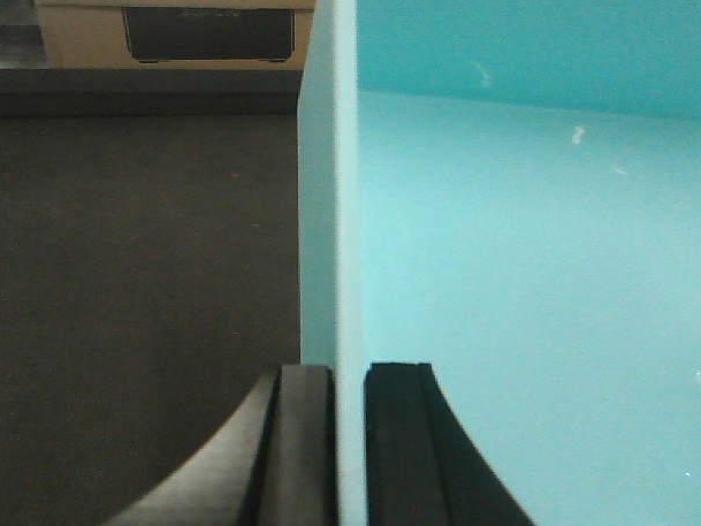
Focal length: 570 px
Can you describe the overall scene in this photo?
A pale turquoise wall divides the view, with a smooth turquoise interior on the right and a dark, flat surface on the left. Two dark gripper fingers reach up from the bottom edge, one on either side of the wall's rim. At the top left is part of a tan, cardboard-like object with a black panel on its front.
What's the depth of the blue bin seen at (x=535, y=277) in this frame?
It's about 23 cm away.
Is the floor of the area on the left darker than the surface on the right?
Yes, it is darker.
Camera distance of point (x=517, y=128)?
The depth is 25 cm.
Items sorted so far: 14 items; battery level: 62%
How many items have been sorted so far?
14 items have been sorted so far.
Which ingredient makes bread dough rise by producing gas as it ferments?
Yeast
Work out how far point (x=92, y=311) is from the camera's viewpoint.
63 cm.
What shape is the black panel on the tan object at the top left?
It is roughly a rectangle, wider than it is tall.
